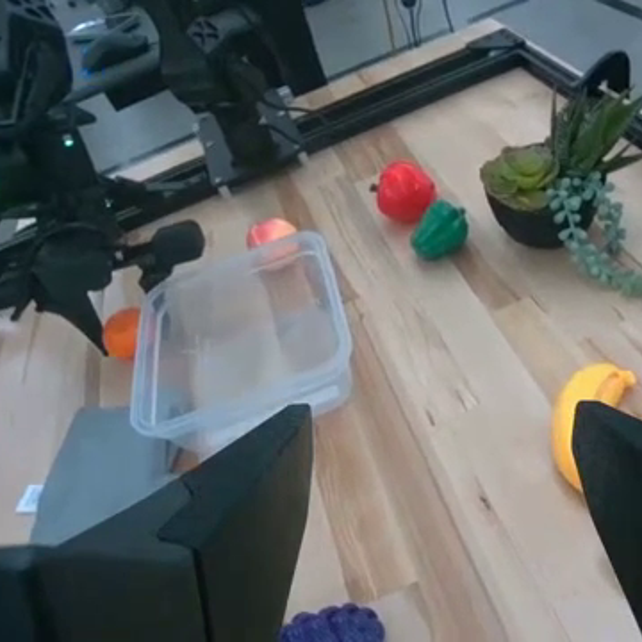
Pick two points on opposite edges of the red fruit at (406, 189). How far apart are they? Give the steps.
Real span ~ 5.6 cm
Edges: (382, 213), (423, 173)
Span in the image = sqrt((423 - 382)**2 + (213 - 173)**2) = 57 px
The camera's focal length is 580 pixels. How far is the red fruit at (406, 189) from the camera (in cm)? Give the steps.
Depth = focal length * real span / span in the image = 580 * 5.6 / 57 = 57.0 cm
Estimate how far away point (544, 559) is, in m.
0.342
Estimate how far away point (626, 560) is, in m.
0.086
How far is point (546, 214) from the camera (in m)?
0.469
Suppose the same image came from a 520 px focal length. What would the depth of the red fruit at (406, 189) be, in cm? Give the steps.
Depth = focal length * real span / span in the image = 520 * 5.6 / 57 = 51.1 cm
